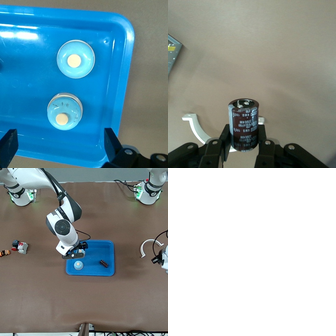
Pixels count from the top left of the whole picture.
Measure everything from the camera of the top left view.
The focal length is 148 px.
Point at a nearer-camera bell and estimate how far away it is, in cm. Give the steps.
Pixel: (76, 59)
Opposite edges: (62, 45), (89, 72)
Size in pixels = √((89 - 62)² + (72 - 45)²) = 38 px
True size ≈ 6.0 cm
Depth = focal length × true size / size in pixels = 148 × 6.0 / 38 = 23.4 cm
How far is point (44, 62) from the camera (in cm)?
26.6
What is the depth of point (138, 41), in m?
0.242
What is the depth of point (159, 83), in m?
0.250
